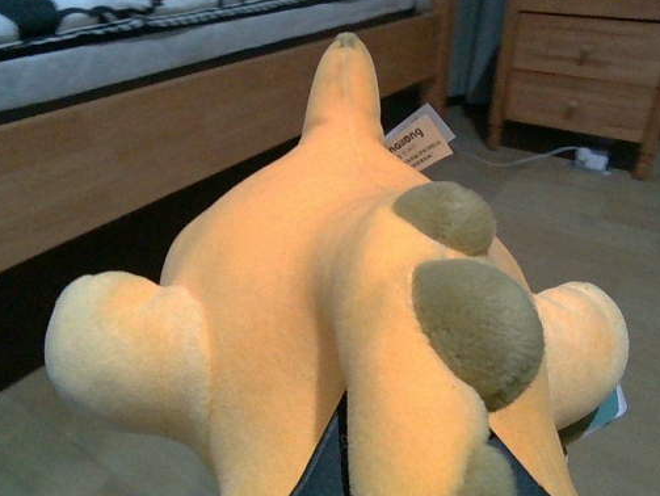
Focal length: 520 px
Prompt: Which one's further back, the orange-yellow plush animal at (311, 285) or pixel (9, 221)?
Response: It's pixel (9, 221).

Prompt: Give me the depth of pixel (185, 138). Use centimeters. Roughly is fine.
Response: About 83cm.

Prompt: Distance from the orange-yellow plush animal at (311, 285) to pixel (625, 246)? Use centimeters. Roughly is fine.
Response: Roughly 125cm.

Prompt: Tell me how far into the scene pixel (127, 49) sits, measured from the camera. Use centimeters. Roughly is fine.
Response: Its depth is about 74cm.

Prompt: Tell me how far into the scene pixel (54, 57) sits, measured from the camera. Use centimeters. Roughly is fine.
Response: It's roughly 67cm from the lens.

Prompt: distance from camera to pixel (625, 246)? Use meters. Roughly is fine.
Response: Close to 1.17m.

